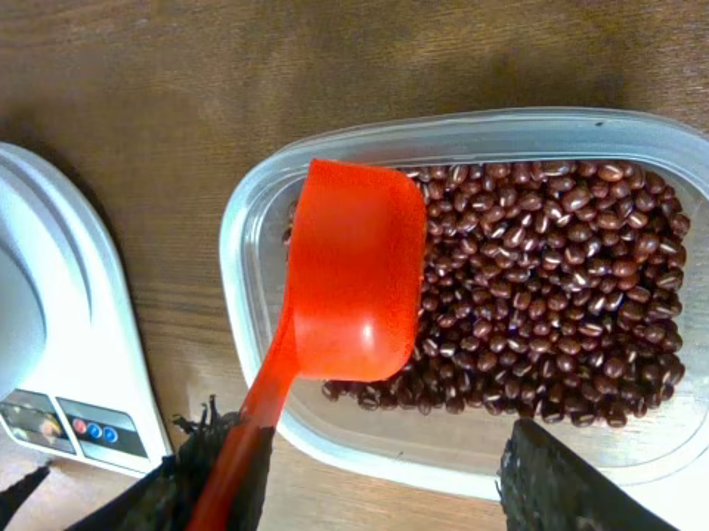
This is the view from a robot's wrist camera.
Q1. I need to know which is nearer the camera, the surface at x=635, y=183 or the surface at x=502, y=418.
A1. Pretty sure it's the surface at x=635, y=183.

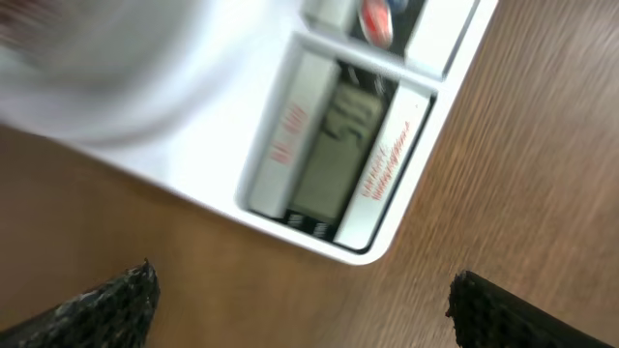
Q2. I need to know which is nearer the camera, the surface at x=515, y=200 or the surface at x=57, y=286.
A2. Pretty sure it's the surface at x=515, y=200.

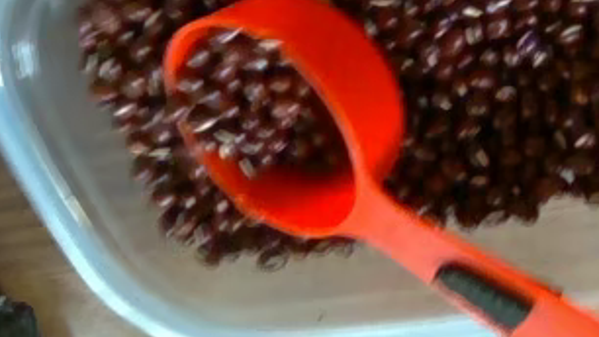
Q3. I need to know which is nearer the camera, the surface at x=396, y=100 or the surface at x=194, y=183.
A3. Pretty sure it's the surface at x=396, y=100.

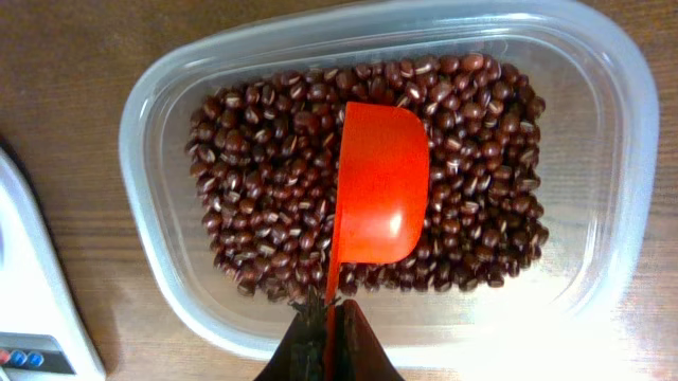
Q4. I need to know which is nearer the camera, the surface at x=612, y=324 or the surface at x=214, y=152.
A4. Pretty sure it's the surface at x=214, y=152.

